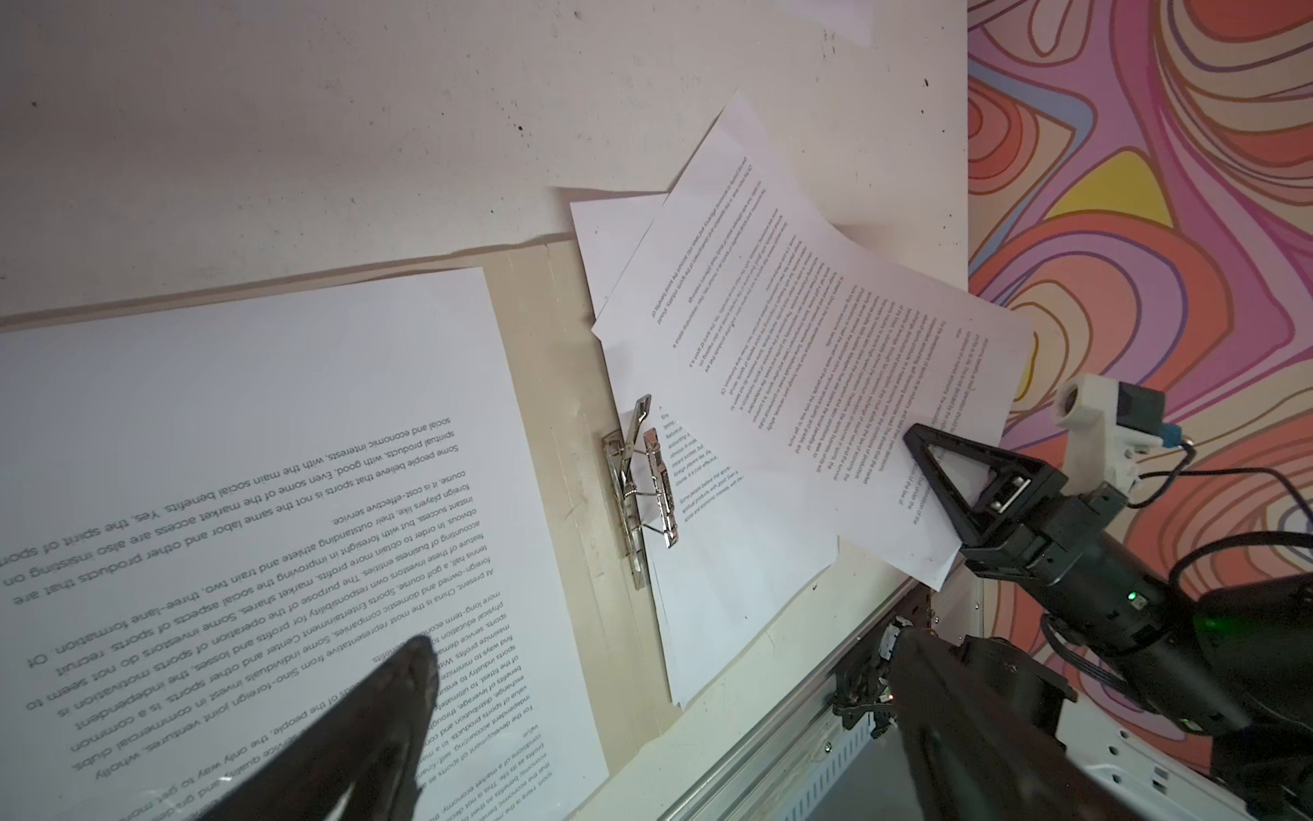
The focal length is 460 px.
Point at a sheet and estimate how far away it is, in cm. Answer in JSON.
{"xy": [800, 346], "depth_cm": 37.0}
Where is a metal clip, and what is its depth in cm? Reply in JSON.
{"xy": [617, 442], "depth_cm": 28.1}
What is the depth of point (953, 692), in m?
0.075
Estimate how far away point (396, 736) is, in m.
0.084
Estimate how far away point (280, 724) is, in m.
0.190
